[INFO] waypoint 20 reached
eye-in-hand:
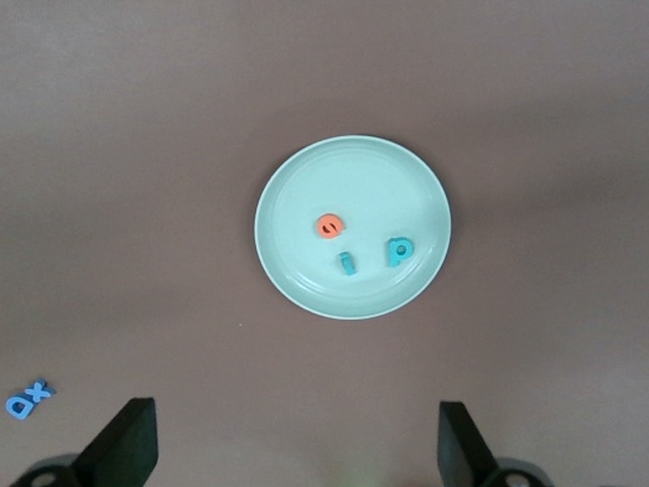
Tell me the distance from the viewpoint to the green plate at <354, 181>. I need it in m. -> 0.486 metres
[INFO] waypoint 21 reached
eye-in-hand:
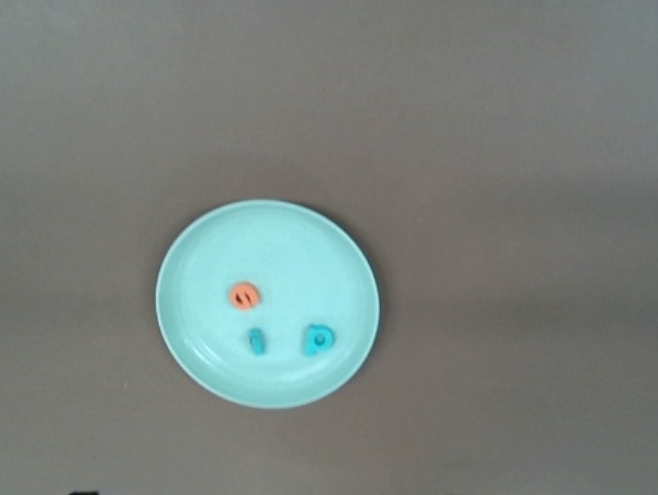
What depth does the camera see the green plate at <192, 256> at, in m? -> 0.519 metres
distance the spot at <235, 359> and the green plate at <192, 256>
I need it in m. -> 0.108 metres
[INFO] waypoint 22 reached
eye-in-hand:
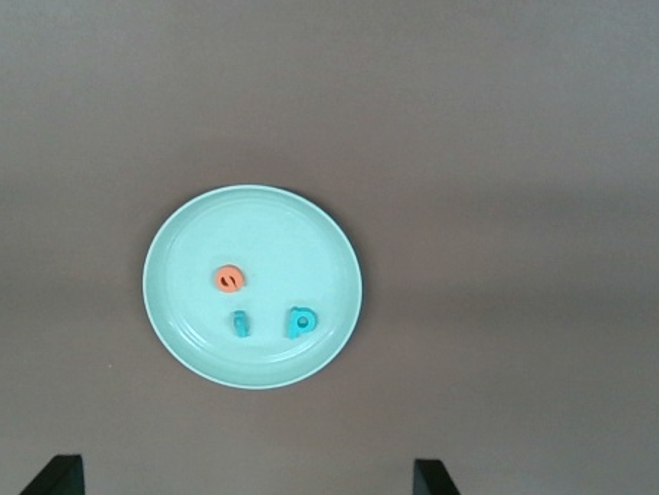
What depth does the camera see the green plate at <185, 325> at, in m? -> 0.526 metres
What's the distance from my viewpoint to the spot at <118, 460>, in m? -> 0.580 metres
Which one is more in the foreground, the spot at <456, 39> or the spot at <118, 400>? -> the spot at <456, 39>
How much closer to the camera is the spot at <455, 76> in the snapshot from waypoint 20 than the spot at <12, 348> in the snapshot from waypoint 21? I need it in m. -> 0.112 metres
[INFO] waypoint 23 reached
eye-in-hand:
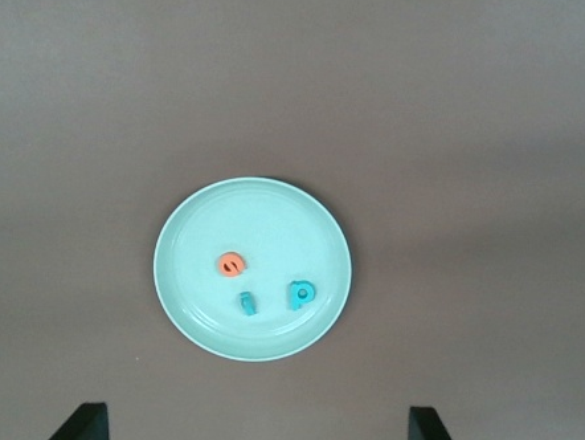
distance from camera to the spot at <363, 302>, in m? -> 0.549 metres
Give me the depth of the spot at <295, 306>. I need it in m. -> 0.540 metres
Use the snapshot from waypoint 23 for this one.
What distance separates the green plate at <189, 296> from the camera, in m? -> 0.540 metres
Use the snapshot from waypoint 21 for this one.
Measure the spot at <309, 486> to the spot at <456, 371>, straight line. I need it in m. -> 0.200 metres
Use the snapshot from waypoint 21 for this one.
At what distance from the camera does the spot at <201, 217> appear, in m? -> 0.490 metres
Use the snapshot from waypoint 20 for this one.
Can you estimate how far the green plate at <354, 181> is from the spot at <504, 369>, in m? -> 0.299 metres
